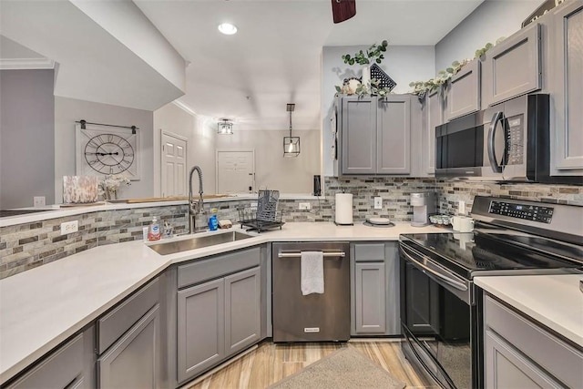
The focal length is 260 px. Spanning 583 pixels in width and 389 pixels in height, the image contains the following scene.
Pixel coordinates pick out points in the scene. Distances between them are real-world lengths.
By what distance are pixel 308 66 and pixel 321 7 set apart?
103 cm

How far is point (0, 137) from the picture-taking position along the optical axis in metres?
2.84

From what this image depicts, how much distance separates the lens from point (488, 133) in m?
1.41

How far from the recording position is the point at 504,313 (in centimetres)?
105

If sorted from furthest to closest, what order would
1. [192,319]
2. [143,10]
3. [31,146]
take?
[31,146]
[143,10]
[192,319]

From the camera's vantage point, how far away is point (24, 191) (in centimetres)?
292

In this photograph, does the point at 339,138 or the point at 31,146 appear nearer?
the point at 339,138

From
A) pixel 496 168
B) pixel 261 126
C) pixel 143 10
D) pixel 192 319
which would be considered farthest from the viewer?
pixel 261 126

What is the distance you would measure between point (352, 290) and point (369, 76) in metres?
1.98

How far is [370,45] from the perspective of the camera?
2.68m

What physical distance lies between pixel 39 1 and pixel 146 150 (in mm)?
2323

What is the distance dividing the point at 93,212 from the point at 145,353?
101 cm

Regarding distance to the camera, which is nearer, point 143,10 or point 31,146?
point 143,10

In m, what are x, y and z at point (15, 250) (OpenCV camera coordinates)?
(-1.37, 0.28, 1.27)

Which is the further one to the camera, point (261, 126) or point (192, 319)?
point (261, 126)

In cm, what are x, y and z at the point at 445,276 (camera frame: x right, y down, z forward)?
(82, 44, 137)

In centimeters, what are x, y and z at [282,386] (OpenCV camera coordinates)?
(-6, 125, 167)

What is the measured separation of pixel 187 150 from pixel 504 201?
15.6ft

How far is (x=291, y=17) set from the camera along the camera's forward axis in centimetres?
215

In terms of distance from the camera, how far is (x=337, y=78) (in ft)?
8.89

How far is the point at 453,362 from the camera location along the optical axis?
4.48 feet

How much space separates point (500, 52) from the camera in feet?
4.71

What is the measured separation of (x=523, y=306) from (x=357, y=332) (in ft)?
4.67
